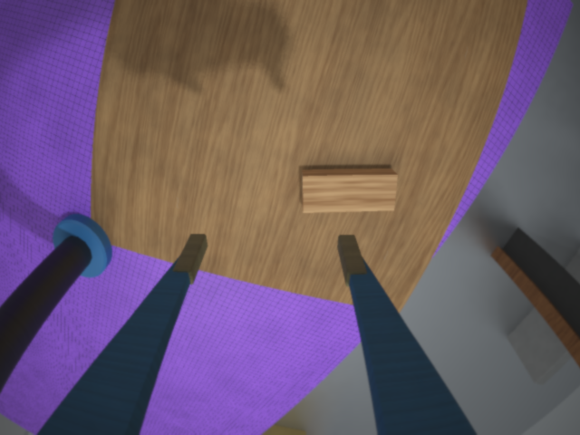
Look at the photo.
3D distance between the block seen at (348,189) and point (466,215) (cm) = 129.2
3D dist point (323,58) to point (278,333) (cm) = 35.9
point (575,310)/point (385,168) farther from lens = point (575,310)
the block seen at (348,189) depth from viewpoint (cm) = 32.1
greater camera distance (point (466,215), point (224,317)) = point (466,215)
camera proximity point (323,58) vs point (95,286) = point (323,58)
